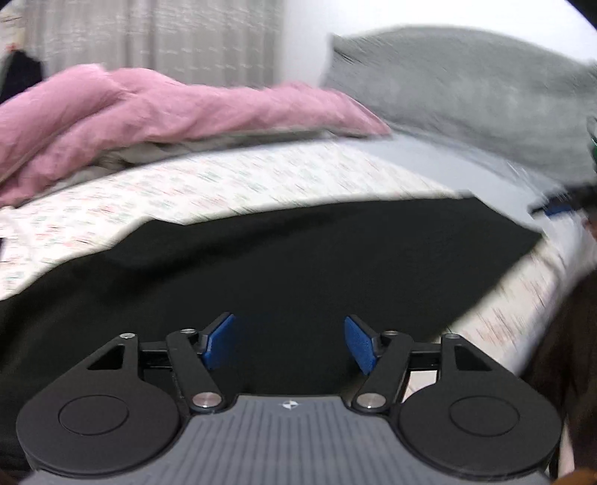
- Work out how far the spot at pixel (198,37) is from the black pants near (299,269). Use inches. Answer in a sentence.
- A straight line from the spot at pixel (198,37) to the black pants near (299,269) would be 95.7in long.
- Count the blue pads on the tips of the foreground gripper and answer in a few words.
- Two blue pads
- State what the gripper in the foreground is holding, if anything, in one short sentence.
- The gripper is not holding anything.
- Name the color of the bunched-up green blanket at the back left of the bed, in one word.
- Pink
